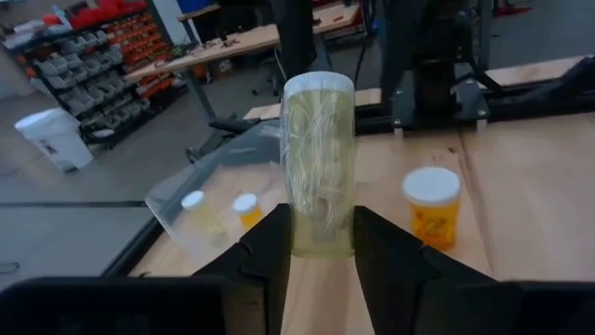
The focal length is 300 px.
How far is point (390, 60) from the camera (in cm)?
12.6
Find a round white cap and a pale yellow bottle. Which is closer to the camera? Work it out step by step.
Round white cap: at (430, 182), depth ≈ 25.4 cm
Pale yellow bottle: at (195, 205), depth ≈ 33.5 cm
Comparison: 25.4 < 33.5
Answer: round white cap
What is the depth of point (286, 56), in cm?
13.9
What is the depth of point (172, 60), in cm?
241.3
